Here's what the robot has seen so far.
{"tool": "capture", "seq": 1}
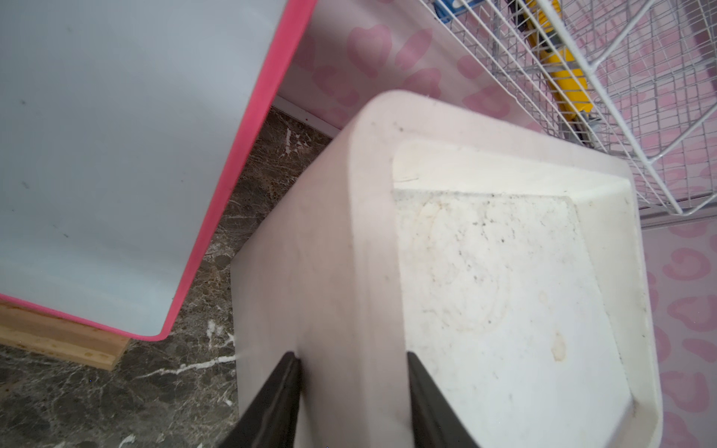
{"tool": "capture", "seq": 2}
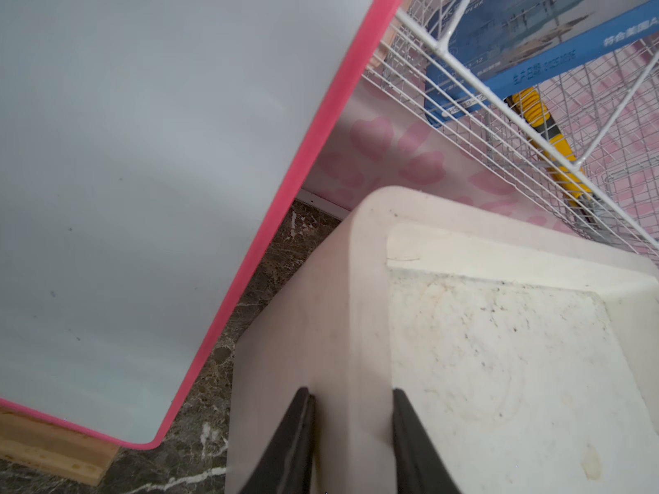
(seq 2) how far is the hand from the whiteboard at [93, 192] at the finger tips 0.113 meters
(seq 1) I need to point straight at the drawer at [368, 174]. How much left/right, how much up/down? Right 0.005 meters, then up 0.069 meters
